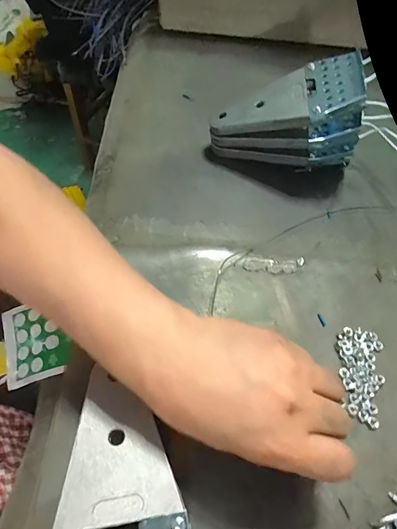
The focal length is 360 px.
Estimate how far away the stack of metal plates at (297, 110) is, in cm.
35.3
